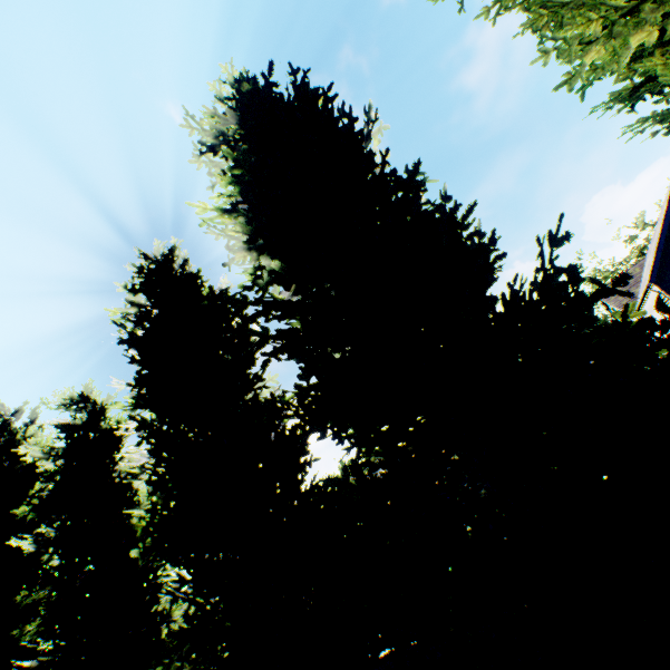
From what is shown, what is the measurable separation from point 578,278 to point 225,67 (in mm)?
8442

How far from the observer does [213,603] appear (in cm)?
506

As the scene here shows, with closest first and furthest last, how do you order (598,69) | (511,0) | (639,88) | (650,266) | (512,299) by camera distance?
1. (512,299)
2. (639,88)
3. (598,69)
4. (511,0)
5. (650,266)

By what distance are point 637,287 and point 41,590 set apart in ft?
143

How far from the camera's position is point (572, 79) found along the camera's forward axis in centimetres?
625

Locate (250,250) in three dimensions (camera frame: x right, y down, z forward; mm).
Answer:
(-1411, -1412, 5924)

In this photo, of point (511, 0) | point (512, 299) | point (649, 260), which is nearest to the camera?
point (512, 299)

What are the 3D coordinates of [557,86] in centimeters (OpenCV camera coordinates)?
(442, -494, 706)

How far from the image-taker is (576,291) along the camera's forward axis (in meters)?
2.86

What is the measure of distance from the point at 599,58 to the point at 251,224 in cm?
588

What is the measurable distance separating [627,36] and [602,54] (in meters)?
1.25

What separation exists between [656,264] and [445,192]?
2462 centimetres

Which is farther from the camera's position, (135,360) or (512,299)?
(135,360)

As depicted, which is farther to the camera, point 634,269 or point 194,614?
point 634,269

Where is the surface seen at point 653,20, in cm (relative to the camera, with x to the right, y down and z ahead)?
(424, -419, 473)

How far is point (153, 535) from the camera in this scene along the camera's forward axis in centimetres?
633

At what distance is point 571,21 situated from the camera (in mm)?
5431

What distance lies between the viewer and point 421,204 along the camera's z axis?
233 inches

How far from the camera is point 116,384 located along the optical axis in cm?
846

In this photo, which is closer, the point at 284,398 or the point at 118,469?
the point at 284,398

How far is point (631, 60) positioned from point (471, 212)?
4.73 m

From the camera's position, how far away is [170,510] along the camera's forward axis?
19.8ft

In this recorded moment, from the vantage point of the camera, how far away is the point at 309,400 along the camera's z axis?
4533 mm
